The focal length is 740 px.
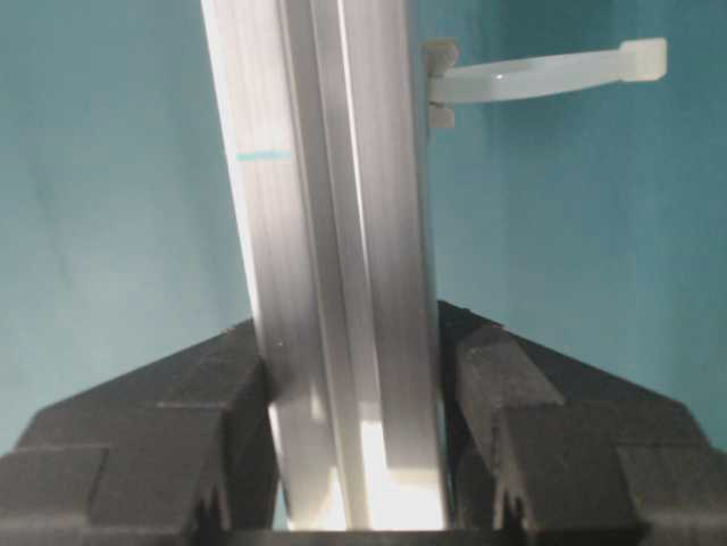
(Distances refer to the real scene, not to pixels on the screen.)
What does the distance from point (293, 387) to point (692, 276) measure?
26.1 cm

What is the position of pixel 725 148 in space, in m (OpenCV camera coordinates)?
(0.151, -0.056, 0.303)

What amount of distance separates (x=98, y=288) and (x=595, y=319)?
24.0 cm

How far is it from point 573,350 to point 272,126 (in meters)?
0.269

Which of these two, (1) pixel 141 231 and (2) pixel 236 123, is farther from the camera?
(1) pixel 141 231

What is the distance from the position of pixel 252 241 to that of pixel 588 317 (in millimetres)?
258

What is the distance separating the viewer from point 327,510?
12.5 centimetres

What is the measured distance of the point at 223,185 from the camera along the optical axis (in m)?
0.343

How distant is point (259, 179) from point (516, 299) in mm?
247

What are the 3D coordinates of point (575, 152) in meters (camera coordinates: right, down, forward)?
(0.092, -0.055, 0.313)

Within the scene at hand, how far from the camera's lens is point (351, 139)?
0.109 m

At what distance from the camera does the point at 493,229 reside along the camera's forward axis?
0.329 metres

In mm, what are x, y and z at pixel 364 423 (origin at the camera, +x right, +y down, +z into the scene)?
(1, 23, 121)

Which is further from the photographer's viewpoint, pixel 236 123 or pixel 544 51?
pixel 544 51

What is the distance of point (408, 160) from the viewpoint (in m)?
0.108

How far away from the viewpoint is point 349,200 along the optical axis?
0.111m

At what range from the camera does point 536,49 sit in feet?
0.983

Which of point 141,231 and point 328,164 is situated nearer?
point 328,164

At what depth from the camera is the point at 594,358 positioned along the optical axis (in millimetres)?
346

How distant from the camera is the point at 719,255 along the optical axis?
12.59 inches
